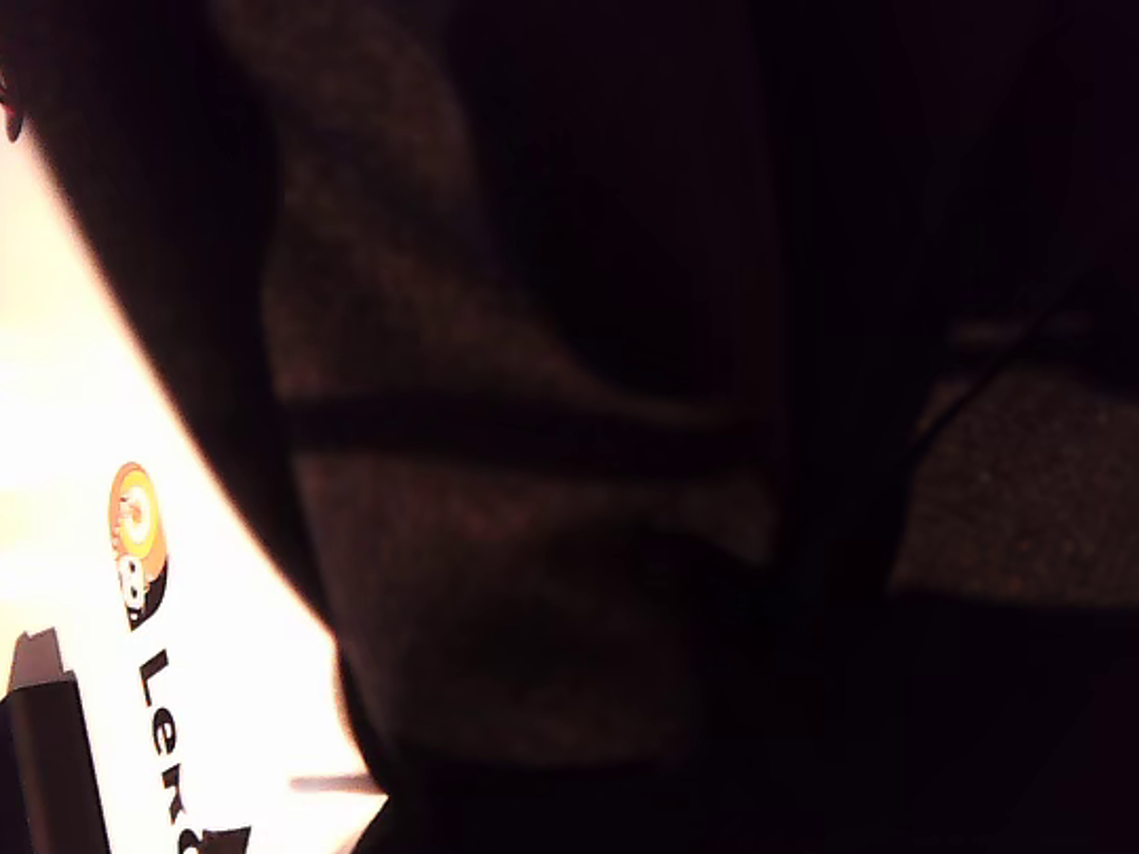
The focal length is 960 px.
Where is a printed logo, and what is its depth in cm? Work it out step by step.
Position in the image: (136, 511)
Edges: (126, 467), (151, 614)
Size in pixels = √((151 - 126)² + (614 - 467)²) = 149 px
Actual size ≈ 4.8 cm
Depth = focal length × actual size / size in pixels = 960 × 4.8 / 149 = 30.9 cm
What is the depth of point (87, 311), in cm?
31.6
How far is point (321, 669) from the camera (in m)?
0.239
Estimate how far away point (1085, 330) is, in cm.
12.5
